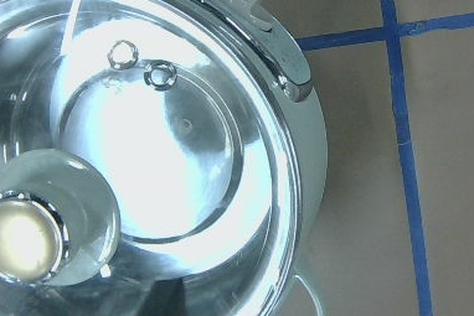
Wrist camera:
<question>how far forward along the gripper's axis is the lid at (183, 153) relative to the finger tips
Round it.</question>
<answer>The lid at (183, 153) is 24 cm ahead.</answer>
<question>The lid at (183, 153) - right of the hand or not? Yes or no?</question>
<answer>No.</answer>
